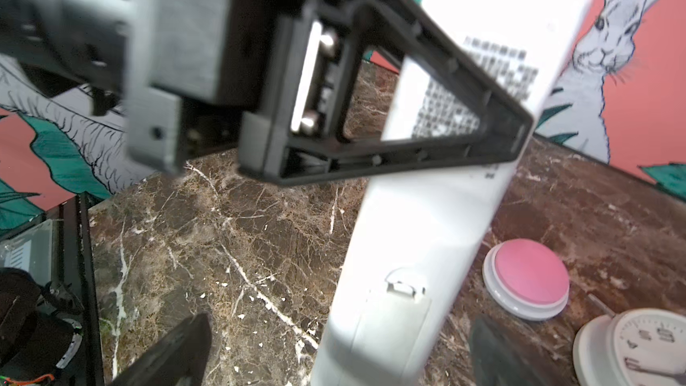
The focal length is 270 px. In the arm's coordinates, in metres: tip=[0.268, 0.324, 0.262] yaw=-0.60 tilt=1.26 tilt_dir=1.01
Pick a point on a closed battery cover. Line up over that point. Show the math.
Closed battery cover: pixel (389, 328)
Where the gripper would land: (345, 361)
Error right in the picture ~ 0.021 m
Error up in the picture ~ 0.007 m
Picture right, in the arm's axes = (cos(yaw), sin(yaw)) = (cos(-0.60), sin(-0.60)) = (0.825, -0.565)
Picture up, in the arm's axes = (-sin(yaw), cos(yaw)) = (0.565, 0.825)
Move = error right * picture right + error up * picture up = 0.021 * (0.825, -0.565) + 0.007 * (0.565, 0.825) = (0.021, -0.006) m
New position = tip + move = (0.268, 0.324) + (0.021, -0.006) = (0.289, 0.318) m
Distance to move = sqrt(0.021**2 + (-0.006)**2) = 0.022 m
Lined up to begin with (within 0.02 m)? 0.022 >= 0.02, so no
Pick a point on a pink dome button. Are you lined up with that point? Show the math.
Pink dome button: pixel (525, 278)
Where the gripper would land: (345, 361)
Error right in the picture ~ 0.188 m
Error up in the picture ~ 0.106 m
Picture right, in the arm's axes = (cos(yaw), sin(yaw)) = (cos(-0.60), sin(-0.60)) = (0.825, -0.565)
Picture up, in the arm's axes = (-sin(yaw), cos(yaw)) = (0.565, 0.825)
Move = error right * picture right + error up * picture up = 0.188 * (0.825, -0.565) + 0.106 * (0.565, 0.825) = (0.215, -0.019) m
New position = tip + move = (0.268, 0.324) + (0.215, -0.019) = (0.483, 0.305) m
Distance to move = sqrt(0.215**2 + (-0.019)**2) = 0.216 m
Lined up (within 0.02 m)? 0.216 >= 0.02, so no
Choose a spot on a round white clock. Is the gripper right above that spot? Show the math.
Round white clock: pixel (655, 358)
Where the gripper would land: (345, 361)
Error right in the picture ~ 0.256 m
Error up in the picture ~ 0.028 m
Picture right, in the arm's axes = (cos(yaw), sin(yaw)) = (cos(-0.60), sin(-0.60)) = (0.825, -0.565)
Picture up, in the arm's axes = (-sin(yaw), cos(yaw)) = (0.565, 0.825)
Move = error right * picture right + error up * picture up = 0.256 * (0.825, -0.565) + 0.028 * (0.565, 0.825) = (0.227, -0.122) m
New position = tip + move = (0.268, 0.324) + (0.227, -0.122) = (0.495, 0.202) m
Distance to move = sqrt(0.227**2 + (-0.122)**2) = 0.258 m
Lined up (within 0.02 m)? 0.258 >= 0.02, so no
